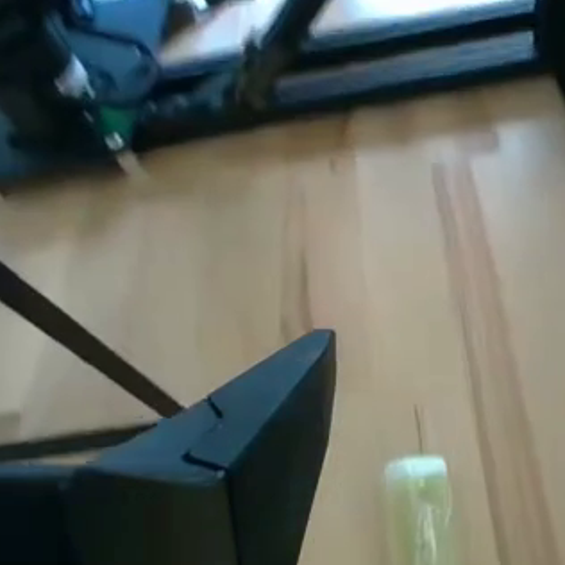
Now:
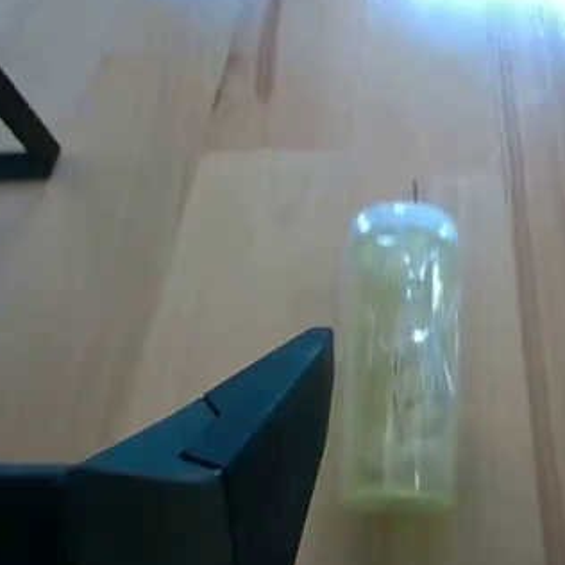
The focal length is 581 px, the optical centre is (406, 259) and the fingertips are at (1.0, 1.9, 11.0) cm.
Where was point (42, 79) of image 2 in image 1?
[160, 359]
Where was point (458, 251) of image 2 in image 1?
[448, 473]
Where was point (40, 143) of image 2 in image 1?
[165, 407]
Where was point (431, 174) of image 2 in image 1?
[424, 403]
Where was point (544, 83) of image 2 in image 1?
[489, 323]
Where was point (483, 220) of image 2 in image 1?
[459, 433]
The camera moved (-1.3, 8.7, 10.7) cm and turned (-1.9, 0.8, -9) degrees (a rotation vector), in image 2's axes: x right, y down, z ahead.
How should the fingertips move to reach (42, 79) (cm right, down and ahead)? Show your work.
Match in image 1: (160, 359)
Lens distortion: small
With the camera's turn undone = (160, 359) rotated by (1.9, -0.8, 9) degrees = (140, 300)
Shift in y = 300 - 79 = 221 px
Pixels from centre = 300 - 259 = 41 px
Depth = (focal length * move down - pixels from centre * move ahead) / shift = (581 * 8.7 - 41 * 10.7) / 221 = (5054.7 - 438.7) / 221 = 4616 / 221 = 20.9 cm
Right of the camera ~ -13.3 cm
Down from the camera ~ -6.6 cm
From the fingertips = (right, down, depth) - fingertips = (-13.3, -6.6, 20.9) - (1.0, 1.9, 11.0) = (-14.3, -8.5, 9.9) cm
Between the fingers? no
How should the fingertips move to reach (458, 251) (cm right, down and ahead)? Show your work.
Match in image 1: (448, 473)
Lens distortion: small
With the camera's turn undone = (448, 473) rotated by (1.9, -0.8, 9) degrees = (407, 455)
Shift in y = 455 - 251 = 204 px
Pixels from centre = 455 - 259 = 196 px
Depth = (focal length * move down - pixels from centre * move ahead) / shift = (581 * 8.7 - 196 * 10.7) / 204 = (5054.7 - 2097.2) / 204 = 2957.5 / 204 = 14.5 cm
Right of the camera = (x - centre x) * depth / focal length = (458 - 406) * 14.5 / 581 = 1.3 cm
Down from the camera = (y - centre y) * depth / focal length = (251 - 259) * 14.5 / 581 = -0.2 cm
From the fingertips = (right, down, depth) - fingertips = (1.3, -0.2, 14.5) - (1.0, 1.9, 11.0) = (0.3, -2.1, 3.5) cm
Between the fingers? no
